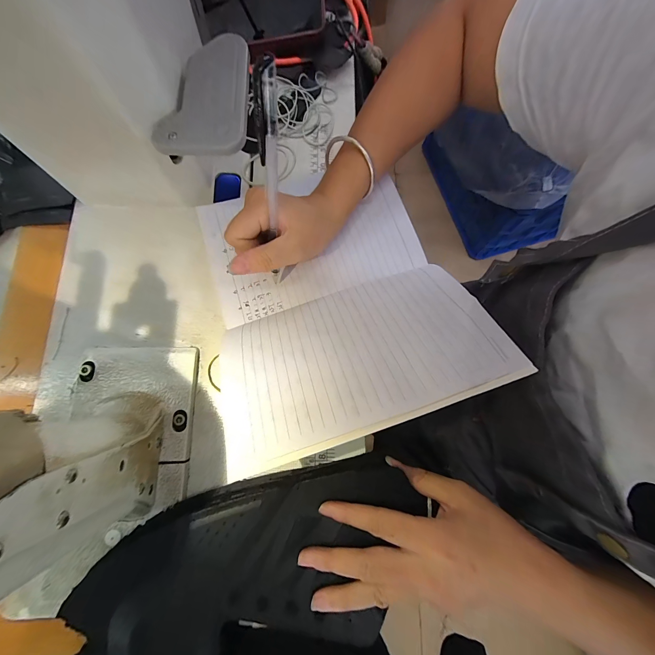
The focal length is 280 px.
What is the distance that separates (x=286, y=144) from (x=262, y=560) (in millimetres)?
400

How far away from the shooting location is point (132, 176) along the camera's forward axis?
26.7cm

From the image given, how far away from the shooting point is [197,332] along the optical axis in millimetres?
275

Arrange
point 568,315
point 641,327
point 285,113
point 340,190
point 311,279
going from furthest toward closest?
point 285,113 > point 311,279 > point 340,190 > point 568,315 > point 641,327

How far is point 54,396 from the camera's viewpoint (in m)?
0.247

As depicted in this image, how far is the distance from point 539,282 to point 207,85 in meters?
0.300

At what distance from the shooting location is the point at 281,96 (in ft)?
1.044

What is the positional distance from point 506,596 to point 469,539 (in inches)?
1.47

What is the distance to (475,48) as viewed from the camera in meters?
0.232

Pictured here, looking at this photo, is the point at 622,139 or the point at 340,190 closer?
the point at 622,139

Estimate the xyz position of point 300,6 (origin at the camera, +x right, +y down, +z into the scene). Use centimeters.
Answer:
(-4.2, -50.2, 43.6)

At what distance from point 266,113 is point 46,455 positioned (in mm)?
214

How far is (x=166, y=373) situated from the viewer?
25.8 centimetres

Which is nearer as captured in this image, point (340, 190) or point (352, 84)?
point (340, 190)

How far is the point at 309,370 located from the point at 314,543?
127 millimetres

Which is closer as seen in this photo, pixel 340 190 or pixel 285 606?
pixel 285 606

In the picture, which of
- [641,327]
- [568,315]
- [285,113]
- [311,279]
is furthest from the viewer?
[285,113]

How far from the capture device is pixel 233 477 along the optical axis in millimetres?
177

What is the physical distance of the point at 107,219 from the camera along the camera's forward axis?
28.2 centimetres

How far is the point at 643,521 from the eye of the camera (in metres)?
0.176

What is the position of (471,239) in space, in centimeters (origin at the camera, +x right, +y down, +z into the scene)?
(52.9, -32.4, 102.5)

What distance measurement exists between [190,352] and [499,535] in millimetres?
281

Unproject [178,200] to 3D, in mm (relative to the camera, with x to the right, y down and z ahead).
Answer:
(-157, -134, 294)
